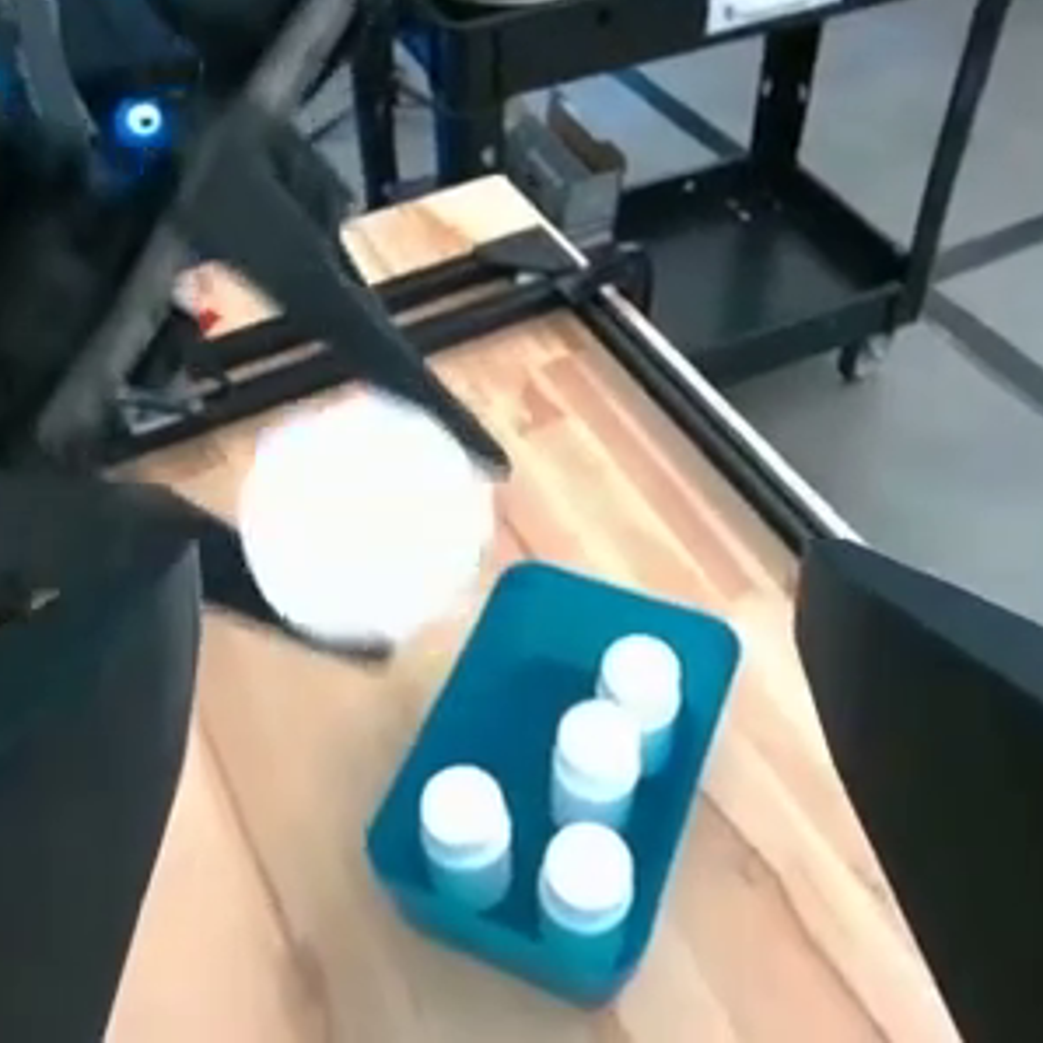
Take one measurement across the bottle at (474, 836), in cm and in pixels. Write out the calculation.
Physical size ≈ 3.8 cm
Endpoints: (421, 836), (509, 836)
Apparent size = 509 − 421 = 88 px
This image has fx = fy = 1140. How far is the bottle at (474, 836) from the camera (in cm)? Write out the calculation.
Depth = focal length × physical size ÷ apparent size = 1140 × 3.8 ÷ 88 = 49.2 cm
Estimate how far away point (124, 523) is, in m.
0.211
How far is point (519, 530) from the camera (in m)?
0.706
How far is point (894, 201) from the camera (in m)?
2.281
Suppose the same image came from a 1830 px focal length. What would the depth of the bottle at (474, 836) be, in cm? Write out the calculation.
Depth = focal length × physical size ÷ apparent size = 1830 × 3.8 ÷ 88 = 79.0 cm
